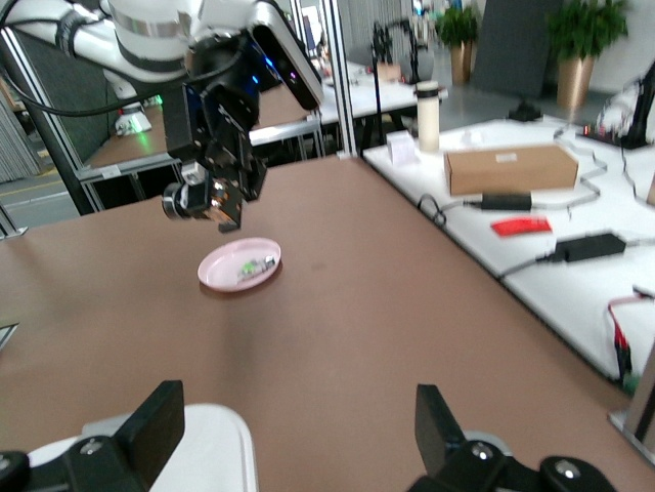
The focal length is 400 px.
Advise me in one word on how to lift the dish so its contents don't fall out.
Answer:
Level
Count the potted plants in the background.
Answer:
There are two potted plants.
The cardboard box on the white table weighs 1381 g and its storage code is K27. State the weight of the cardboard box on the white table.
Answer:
1381 g
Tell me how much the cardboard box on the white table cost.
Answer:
Can't tell from a photo.
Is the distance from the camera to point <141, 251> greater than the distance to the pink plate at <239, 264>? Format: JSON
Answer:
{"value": true}
